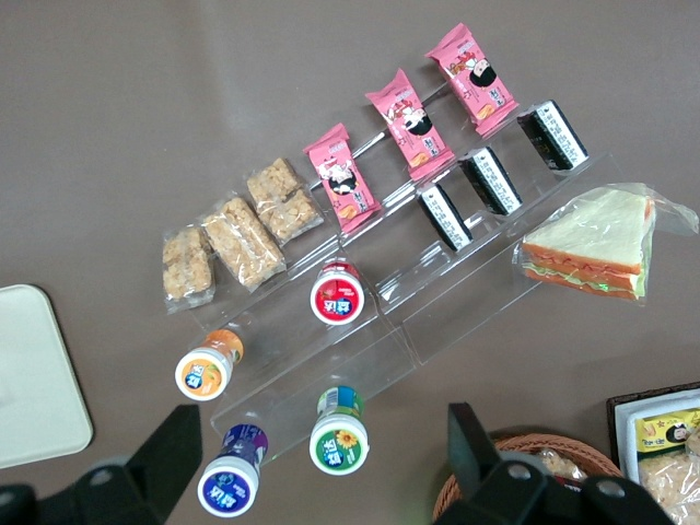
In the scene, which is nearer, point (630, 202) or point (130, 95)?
point (630, 202)

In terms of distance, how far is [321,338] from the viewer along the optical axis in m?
0.613

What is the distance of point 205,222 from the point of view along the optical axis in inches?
21.80

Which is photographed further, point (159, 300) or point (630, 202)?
point (159, 300)

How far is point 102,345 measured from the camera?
61.7 cm

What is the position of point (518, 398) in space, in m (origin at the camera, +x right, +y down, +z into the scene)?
(0.247, 0.204, 0.631)

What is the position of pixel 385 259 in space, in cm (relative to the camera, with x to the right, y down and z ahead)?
(4.3, -0.5, 59.8)

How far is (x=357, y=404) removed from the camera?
45.1 centimetres

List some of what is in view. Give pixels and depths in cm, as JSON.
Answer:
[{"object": "green gum", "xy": [337, 436], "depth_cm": 39.3}]

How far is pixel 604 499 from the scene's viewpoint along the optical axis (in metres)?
0.086

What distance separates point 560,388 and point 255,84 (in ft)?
2.028

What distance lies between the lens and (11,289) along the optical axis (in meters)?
0.602

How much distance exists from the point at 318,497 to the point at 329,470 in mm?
313

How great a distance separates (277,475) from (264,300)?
0.281 meters

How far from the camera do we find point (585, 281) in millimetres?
387

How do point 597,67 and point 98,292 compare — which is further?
point 98,292

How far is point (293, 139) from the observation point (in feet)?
1.873

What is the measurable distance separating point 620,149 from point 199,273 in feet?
1.938
